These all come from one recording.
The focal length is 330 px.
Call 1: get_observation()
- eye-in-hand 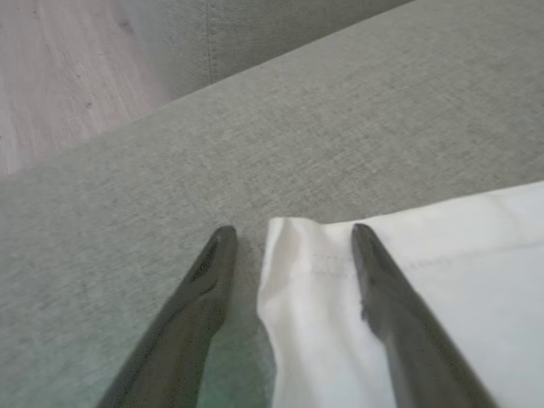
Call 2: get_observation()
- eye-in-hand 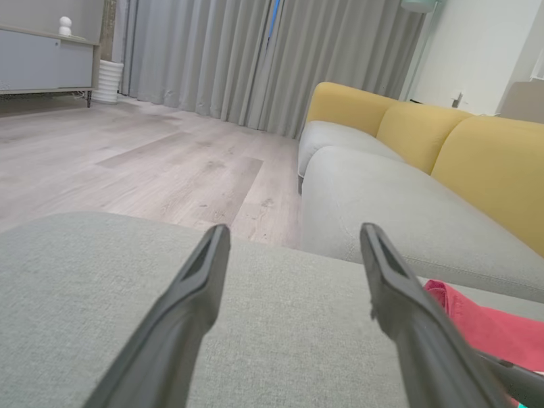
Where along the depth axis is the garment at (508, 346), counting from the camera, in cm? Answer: 26.5 cm
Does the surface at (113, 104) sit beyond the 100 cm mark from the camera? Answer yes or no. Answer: yes
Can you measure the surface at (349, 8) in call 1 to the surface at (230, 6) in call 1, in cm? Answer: 9.4 cm
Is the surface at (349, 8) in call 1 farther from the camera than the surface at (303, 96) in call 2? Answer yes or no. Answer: no
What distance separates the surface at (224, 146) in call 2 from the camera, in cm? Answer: 255.2 cm
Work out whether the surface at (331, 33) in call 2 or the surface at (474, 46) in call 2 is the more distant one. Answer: the surface at (331, 33) in call 2
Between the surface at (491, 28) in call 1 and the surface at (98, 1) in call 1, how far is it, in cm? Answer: 76.4 cm
